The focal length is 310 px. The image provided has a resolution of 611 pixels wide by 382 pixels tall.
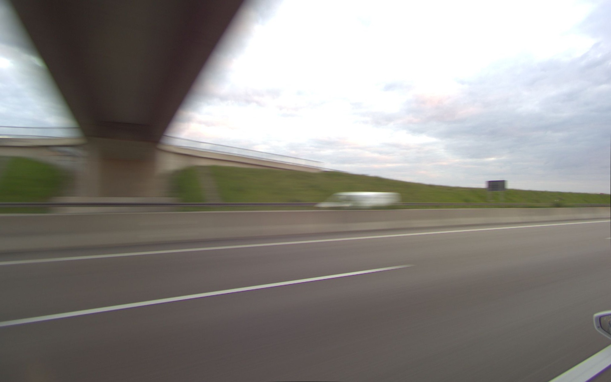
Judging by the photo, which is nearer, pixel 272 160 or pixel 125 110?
pixel 125 110

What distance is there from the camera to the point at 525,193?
218 ft

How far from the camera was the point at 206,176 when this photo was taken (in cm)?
3450

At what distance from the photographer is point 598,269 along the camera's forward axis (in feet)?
21.9

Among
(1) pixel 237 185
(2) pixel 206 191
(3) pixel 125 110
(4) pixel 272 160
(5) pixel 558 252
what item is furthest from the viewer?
(4) pixel 272 160

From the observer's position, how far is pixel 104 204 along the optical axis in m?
23.0

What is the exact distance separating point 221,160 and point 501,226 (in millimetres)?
31109

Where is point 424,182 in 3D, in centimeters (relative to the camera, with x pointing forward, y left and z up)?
(5425, -2031, 179)

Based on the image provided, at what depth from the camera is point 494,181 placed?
5647 centimetres

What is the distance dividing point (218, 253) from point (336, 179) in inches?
1470

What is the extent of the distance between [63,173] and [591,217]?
142 feet

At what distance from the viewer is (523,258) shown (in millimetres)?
7697

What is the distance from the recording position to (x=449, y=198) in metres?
50.7

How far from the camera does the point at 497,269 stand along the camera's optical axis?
640 centimetres

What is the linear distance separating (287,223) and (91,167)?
80.0 ft

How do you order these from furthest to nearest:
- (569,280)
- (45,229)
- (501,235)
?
(501,235) → (45,229) → (569,280)

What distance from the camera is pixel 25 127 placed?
2899 cm

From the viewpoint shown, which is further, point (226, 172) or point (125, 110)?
point (226, 172)

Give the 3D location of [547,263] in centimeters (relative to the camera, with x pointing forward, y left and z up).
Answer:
(724, -553, -155)

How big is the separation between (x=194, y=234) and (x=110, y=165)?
22717 millimetres

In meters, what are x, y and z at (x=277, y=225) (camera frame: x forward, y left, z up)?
(10.49, 1.03, -1.04)

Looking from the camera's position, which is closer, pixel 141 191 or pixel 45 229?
pixel 45 229

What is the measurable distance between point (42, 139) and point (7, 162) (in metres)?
3.56
